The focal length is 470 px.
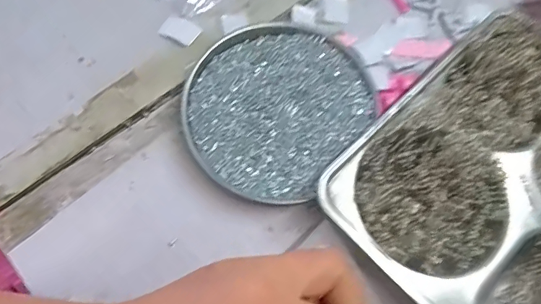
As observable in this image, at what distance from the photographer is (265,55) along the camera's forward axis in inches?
13.94

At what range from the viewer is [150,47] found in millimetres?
361

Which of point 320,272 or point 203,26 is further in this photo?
point 203,26

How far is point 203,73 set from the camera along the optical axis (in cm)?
34.4

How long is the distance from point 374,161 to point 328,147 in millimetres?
38

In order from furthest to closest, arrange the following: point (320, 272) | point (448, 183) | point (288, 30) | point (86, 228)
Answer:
point (288, 30) > point (86, 228) > point (448, 183) > point (320, 272)

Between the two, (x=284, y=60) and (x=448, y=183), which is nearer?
(x=448, y=183)

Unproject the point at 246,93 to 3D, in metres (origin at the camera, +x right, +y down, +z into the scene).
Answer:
(-0.018, -0.043, 0.346)

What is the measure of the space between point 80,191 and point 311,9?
227 millimetres

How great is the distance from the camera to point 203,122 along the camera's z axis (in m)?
0.333

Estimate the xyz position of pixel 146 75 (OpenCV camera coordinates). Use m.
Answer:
(-0.094, -0.058, 0.356)

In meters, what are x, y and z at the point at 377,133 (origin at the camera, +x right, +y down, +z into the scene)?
(0.070, -0.012, 0.308)

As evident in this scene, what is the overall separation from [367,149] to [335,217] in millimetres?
52

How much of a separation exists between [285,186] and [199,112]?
8.0 cm

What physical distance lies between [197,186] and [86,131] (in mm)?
89

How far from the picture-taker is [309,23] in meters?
0.380

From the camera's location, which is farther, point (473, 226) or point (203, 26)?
point (203, 26)

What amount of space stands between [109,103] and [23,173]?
7.6cm

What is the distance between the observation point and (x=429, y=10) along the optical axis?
1.276 feet

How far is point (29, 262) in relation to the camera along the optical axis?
1.032 feet

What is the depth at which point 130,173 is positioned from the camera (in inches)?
13.29

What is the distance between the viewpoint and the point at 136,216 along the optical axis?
1.076 ft

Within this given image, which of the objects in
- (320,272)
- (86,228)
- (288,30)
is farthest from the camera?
(288,30)
